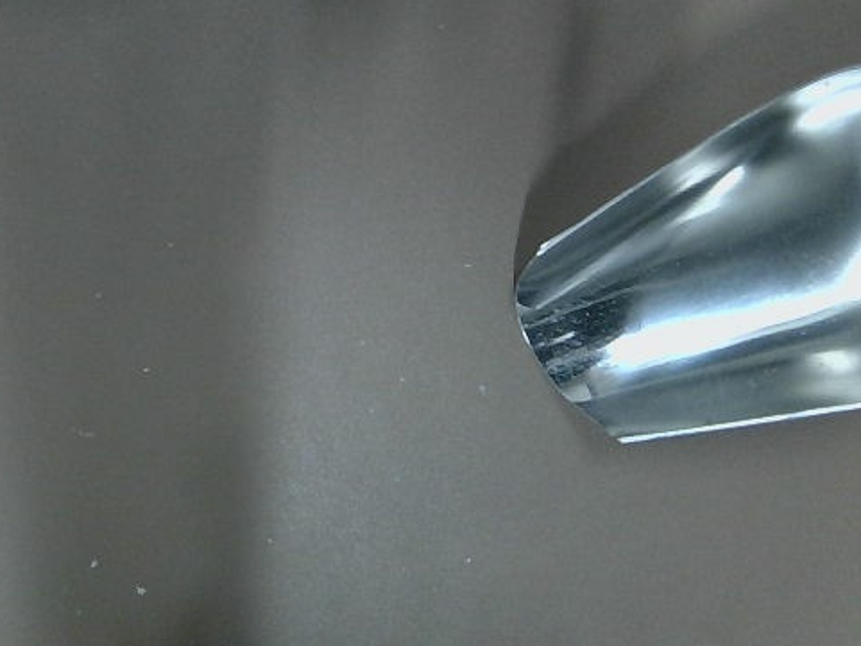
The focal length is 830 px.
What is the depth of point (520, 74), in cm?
26.2
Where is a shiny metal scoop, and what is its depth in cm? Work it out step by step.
Position in the image: (718, 297)
Opposite edges: (698, 147), (739, 425)
Size in pixels = √((739 - 698)² + (425 - 147)²) = 281 px
Real size ≈ 8.9 cm
Distance from the camera = focal length × real size / size in pixels = 830 × 8.9 / 281 = 26.3 cm
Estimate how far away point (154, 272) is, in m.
0.28
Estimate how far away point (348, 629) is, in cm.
29.8
